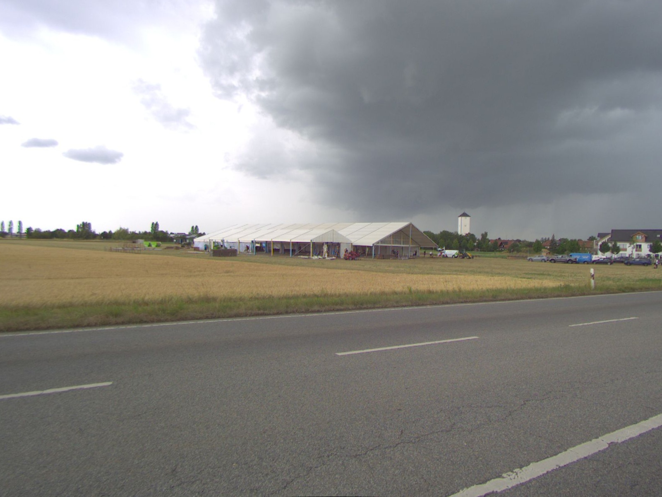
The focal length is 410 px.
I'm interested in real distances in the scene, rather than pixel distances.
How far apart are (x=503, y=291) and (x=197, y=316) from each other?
10787 mm

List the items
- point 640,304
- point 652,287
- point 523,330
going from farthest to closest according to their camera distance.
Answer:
point 652,287, point 640,304, point 523,330

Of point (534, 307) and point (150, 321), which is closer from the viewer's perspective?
point (150, 321)

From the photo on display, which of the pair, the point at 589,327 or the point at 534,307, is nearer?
the point at 589,327

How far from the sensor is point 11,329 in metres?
7.44

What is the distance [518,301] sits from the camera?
12.9 m

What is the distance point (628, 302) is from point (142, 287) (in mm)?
15778

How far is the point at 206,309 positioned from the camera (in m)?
9.42

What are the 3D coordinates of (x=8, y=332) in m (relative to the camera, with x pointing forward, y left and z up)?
(7.11, 5.57, -1.39)

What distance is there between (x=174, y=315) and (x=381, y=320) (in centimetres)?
451

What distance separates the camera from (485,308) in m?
11.1

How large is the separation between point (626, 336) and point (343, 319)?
5364 mm

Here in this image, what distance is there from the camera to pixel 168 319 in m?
8.73

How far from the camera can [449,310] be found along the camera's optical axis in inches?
414

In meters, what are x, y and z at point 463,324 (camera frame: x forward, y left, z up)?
(8.48, -2.77, -1.52)

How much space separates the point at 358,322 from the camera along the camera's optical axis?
8591 mm

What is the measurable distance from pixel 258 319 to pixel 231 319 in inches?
22.4

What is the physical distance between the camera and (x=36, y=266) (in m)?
25.4

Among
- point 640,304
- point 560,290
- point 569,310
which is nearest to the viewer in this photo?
point 569,310

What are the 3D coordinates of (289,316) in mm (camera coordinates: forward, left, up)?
(9211, 932, -1481)

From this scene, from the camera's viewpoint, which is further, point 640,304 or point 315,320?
point 640,304

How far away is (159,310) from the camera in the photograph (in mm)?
9094

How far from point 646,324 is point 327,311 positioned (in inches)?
281
